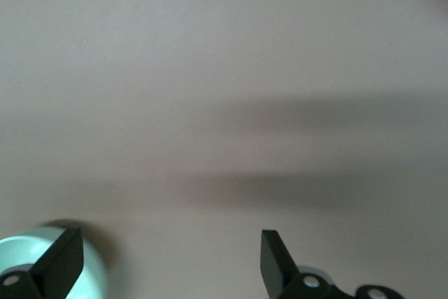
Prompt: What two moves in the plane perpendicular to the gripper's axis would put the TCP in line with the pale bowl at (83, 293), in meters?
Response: 0.110 meters to the left; 0.144 meters down

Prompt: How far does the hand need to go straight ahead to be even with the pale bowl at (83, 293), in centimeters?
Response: Approx. 15.6 centimeters

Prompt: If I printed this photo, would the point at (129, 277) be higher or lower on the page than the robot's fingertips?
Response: Lower

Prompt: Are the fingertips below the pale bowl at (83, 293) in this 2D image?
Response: No

